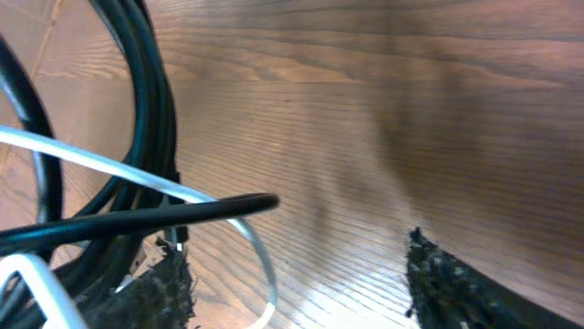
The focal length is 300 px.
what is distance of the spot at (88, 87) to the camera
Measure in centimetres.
49.4 centimetres.

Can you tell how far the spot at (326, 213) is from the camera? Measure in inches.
7.7 inches.

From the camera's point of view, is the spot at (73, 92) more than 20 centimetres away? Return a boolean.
True

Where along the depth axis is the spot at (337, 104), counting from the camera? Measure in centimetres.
About 20.8 centimetres from the camera.

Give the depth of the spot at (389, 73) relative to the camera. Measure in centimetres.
Depth: 19.0 centimetres.

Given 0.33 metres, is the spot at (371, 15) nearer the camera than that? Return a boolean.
True

